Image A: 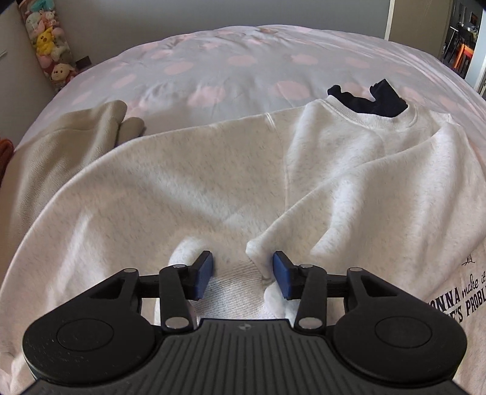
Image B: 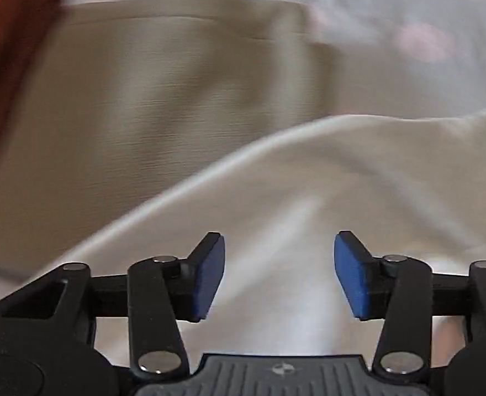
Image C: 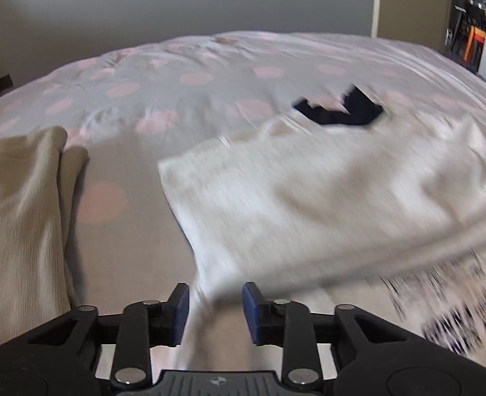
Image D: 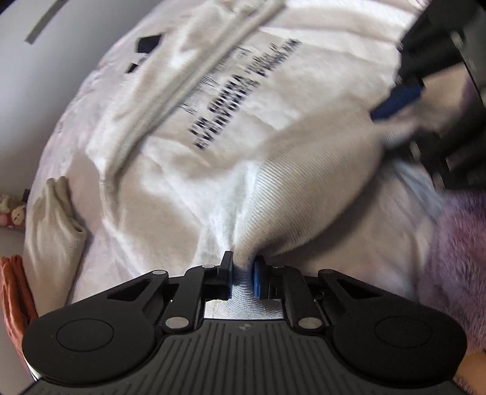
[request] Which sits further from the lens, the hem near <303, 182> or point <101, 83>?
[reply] point <101, 83>
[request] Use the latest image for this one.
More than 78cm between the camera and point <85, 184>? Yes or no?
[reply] no
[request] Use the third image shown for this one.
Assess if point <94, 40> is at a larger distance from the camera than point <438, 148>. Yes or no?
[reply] yes
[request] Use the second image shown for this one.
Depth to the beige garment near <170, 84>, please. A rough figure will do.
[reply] Maybe 28cm.
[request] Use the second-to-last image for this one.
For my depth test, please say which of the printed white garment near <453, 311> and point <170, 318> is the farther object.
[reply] The printed white garment near <453, 311> is the more distant one.
